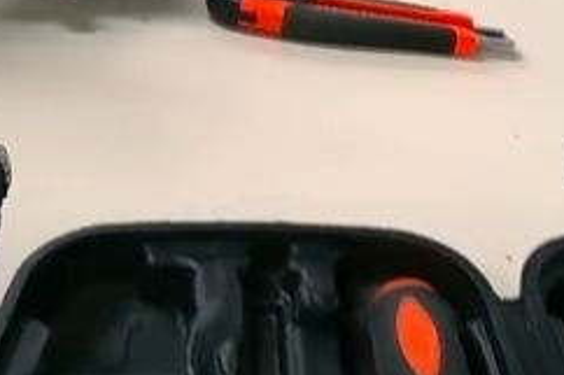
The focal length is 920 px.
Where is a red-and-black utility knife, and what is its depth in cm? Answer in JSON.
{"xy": [257, 8], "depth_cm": 45.3}
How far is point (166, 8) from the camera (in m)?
0.477
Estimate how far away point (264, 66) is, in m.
0.434
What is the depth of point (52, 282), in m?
0.265
